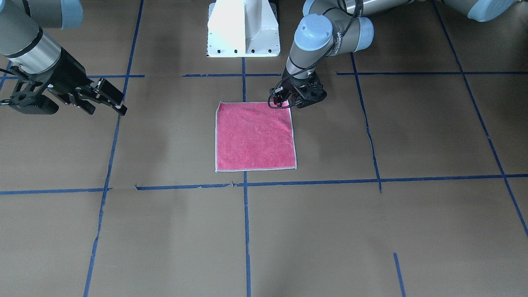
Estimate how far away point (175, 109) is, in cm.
92.4
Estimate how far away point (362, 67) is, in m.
1.03
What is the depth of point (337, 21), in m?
0.66
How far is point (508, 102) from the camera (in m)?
1.01
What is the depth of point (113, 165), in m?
0.84
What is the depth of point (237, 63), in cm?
101.3
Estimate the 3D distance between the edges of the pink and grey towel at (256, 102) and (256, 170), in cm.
23.7
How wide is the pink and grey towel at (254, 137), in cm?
24.9
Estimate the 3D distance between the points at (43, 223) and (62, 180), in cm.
12.4
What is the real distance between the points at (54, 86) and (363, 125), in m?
0.82
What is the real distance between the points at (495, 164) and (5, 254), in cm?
141.3
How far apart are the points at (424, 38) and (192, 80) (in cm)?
90.4
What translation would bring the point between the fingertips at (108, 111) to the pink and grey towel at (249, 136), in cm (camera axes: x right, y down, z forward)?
31.7, 4.6, 22.8
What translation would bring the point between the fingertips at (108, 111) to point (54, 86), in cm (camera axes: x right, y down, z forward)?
-2.6, -2.9, -13.6
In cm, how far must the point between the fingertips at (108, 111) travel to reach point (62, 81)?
14.3
